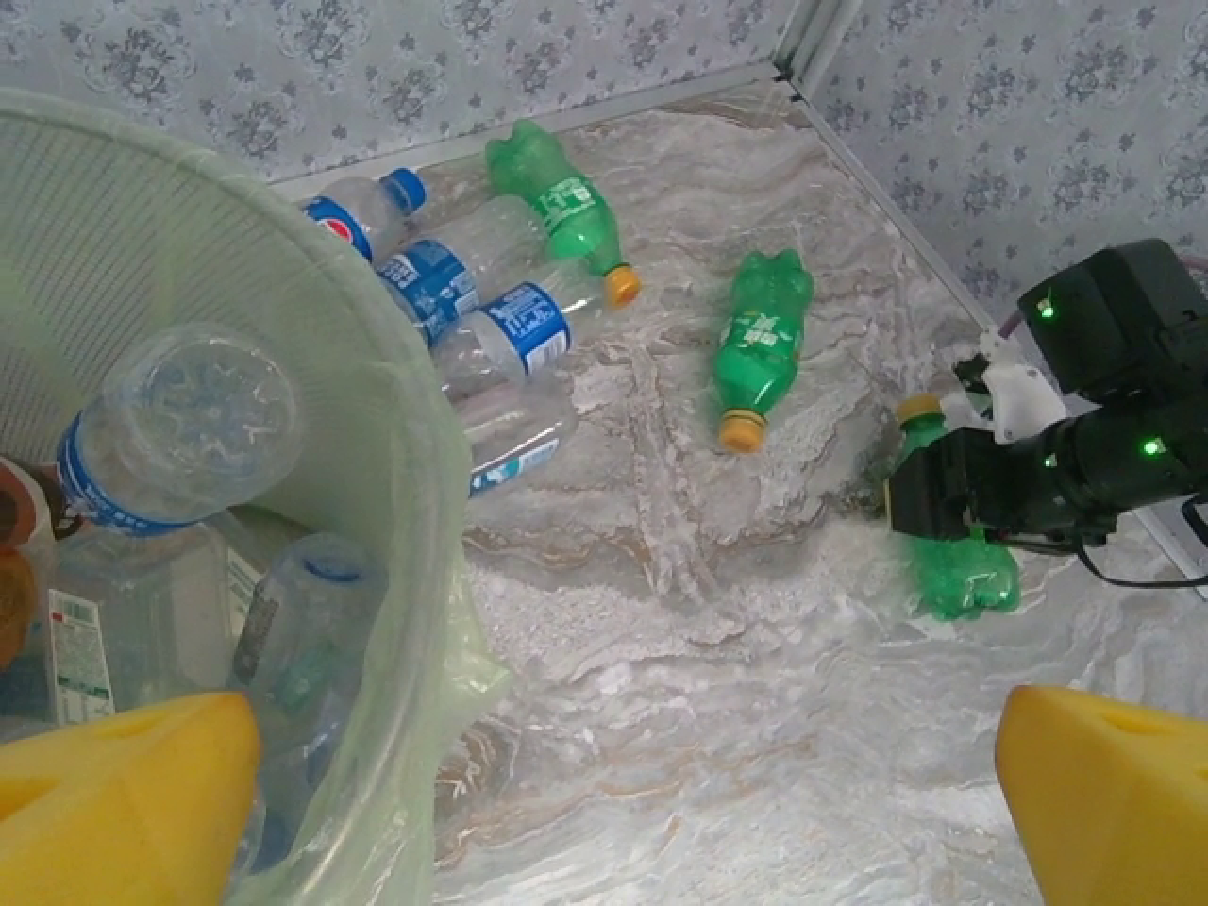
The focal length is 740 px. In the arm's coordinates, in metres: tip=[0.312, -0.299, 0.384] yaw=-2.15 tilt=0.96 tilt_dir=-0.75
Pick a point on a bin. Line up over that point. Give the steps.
Bin: at (323, 321)
Spot straight below the gripper: (471, 820)
Error right in the image ~ -0.070 m
Error up in the image ~ 0.125 m
Image right, in the arm's axes = (cos(yaw), sin(yaw)) = (cos(-2.15), sin(-2.15)) = (-0.547, -0.837)
Image up, in the arm's axes = (-sin(yaw), cos(yaw)) = (0.837, -0.547)
Move = error right * image right + error up * image up = -0.070 * (-0.547, -0.837) + 0.125 * (0.837, -0.547) = (0.143, -0.010) m
Target = tip + move = (0.312, -0.299) + (0.143, -0.010) = (0.455, -0.309) m
Length of the move = sqrt(0.143**2 + (-0.010)**2) = 0.143 m
Lined up before moving (within 0.02 m)? 0.143 >= 0.02, so no
